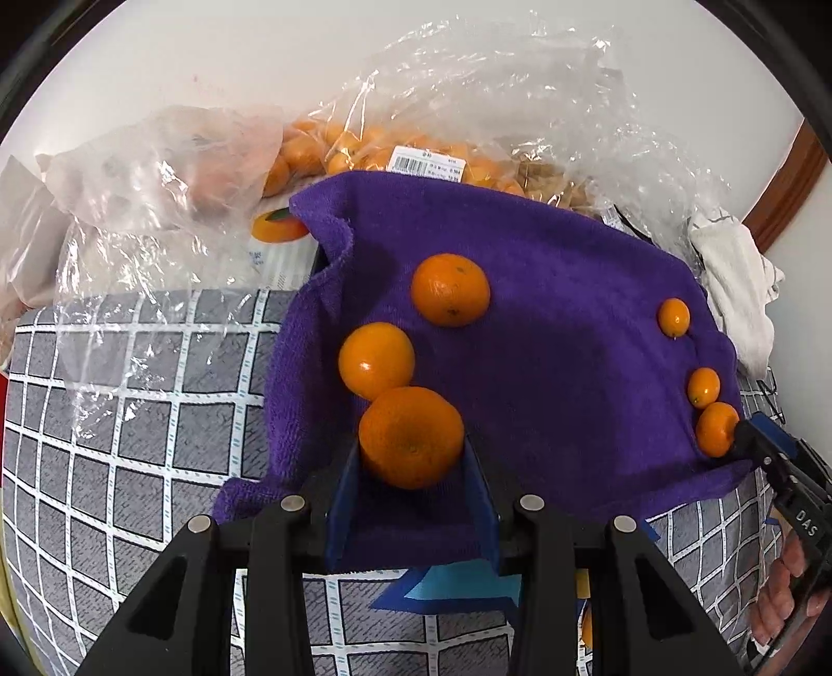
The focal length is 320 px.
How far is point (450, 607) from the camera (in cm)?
11.1
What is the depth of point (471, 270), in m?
0.154
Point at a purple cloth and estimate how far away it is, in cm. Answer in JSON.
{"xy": [570, 378], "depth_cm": 17.1}
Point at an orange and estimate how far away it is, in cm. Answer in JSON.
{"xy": [411, 435], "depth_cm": 10.6}
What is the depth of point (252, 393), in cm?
13.7
